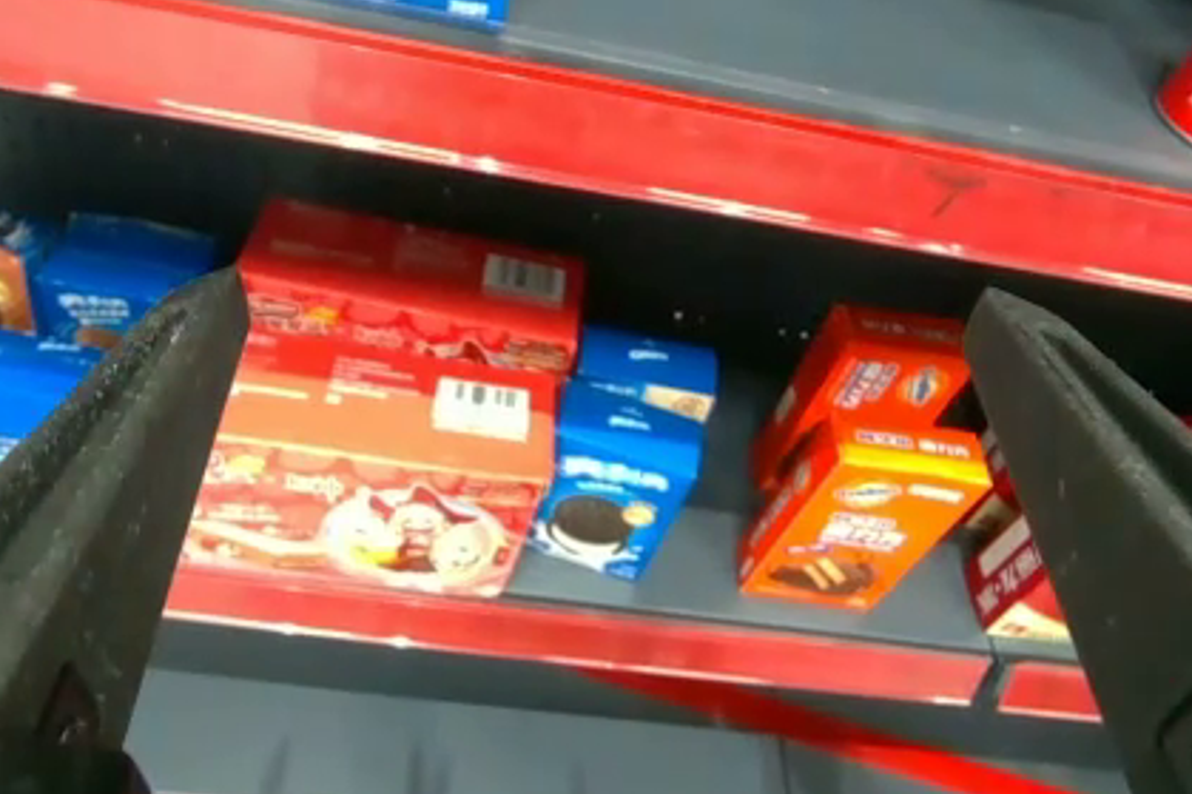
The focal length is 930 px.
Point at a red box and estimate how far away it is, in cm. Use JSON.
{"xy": [382, 283], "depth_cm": 63.8}
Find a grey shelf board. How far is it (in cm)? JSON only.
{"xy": [934, 9], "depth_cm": 42.7}
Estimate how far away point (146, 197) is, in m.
0.749
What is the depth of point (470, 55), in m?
0.341
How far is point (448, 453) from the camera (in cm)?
58.3
